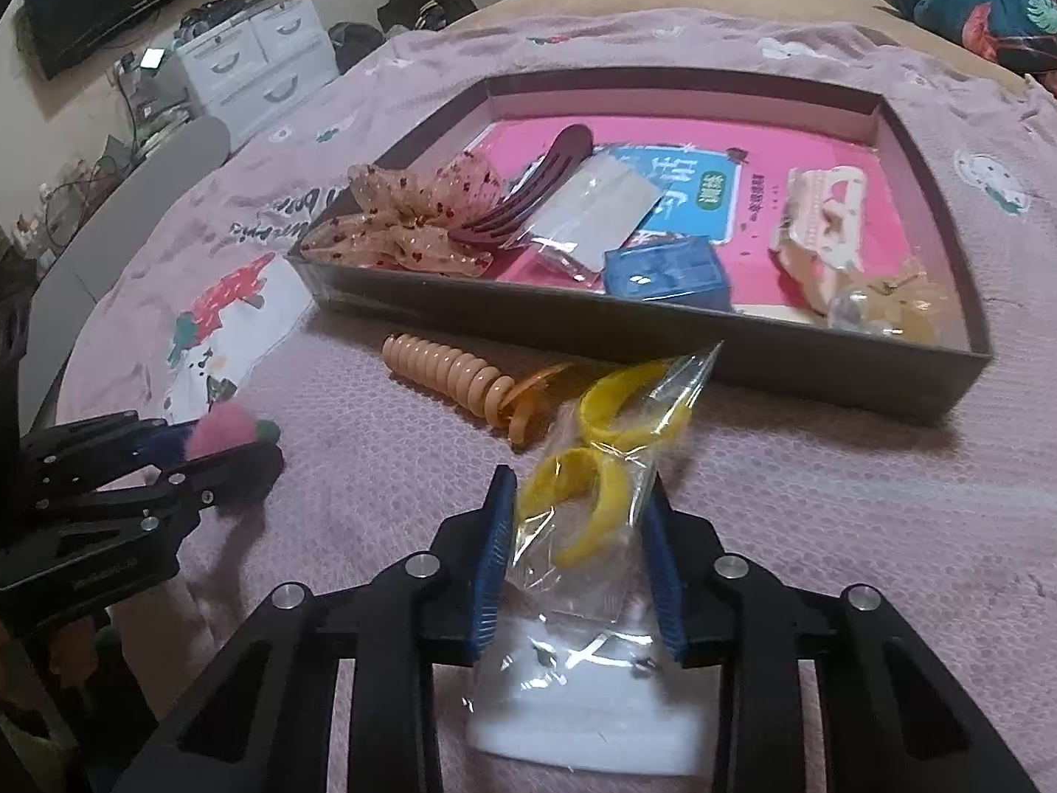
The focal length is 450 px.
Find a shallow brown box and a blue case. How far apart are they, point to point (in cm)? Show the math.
Shallow brown box: at (893, 378), depth ≈ 11.6 cm
Blue case: at (676, 271), depth ≈ 15.2 cm
Offset in the image plane ≈ 7.4 cm
Depth offset = 15.2 − 11.6 = 3.6 cm
Total distance = √(offset in the image plane² + depth offset²) = √(7.4² + 3.6²) = 8.2 cm
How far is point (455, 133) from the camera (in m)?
0.295
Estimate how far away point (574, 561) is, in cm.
11.1
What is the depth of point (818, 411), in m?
0.137
